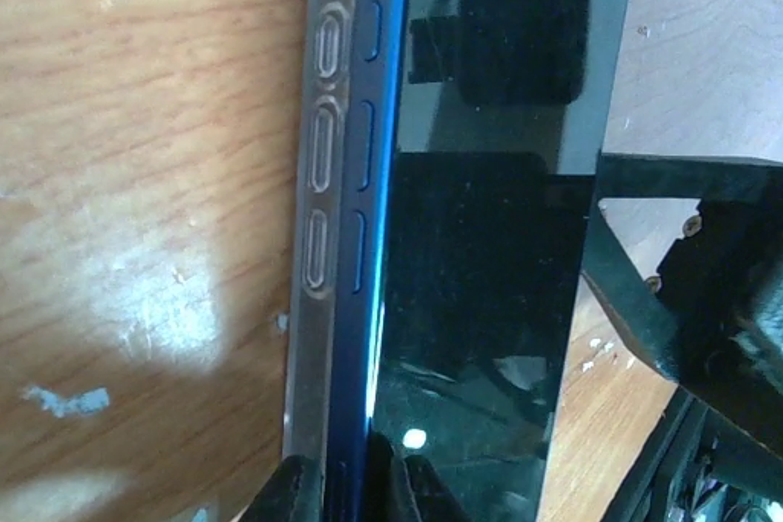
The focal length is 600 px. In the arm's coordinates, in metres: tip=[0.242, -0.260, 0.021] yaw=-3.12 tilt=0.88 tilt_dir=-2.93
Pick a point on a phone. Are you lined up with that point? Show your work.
Phone: pixel (464, 26)
Going straight down, the gripper lands at: (354, 492)
Error right in the image: about 0.020 m
Error up in the image: about 0.070 m
Image right, in the arm's axes = (cos(yaw), sin(yaw)) = (cos(-3.12), sin(-3.12)) = (-1.000, -0.022)
Image up, in the arm's axes = (-sin(yaw), cos(yaw)) = (0.022, -1.000)
Move = error right * image right + error up * image up = 0.020 * (-1.000, -0.022) + 0.070 * (0.022, -1.000) = (-0.018, -0.070) m
Goal = tip + move = (0.242, -0.260) + (-0.018, -0.070) = (0.224, -0.330) m
Distance to move = sqrt((-0.018)^2 + (-0.070)^2) = 0.072 m
Lined up (within 0.02 m)? 0.072 >= 0.02, so no
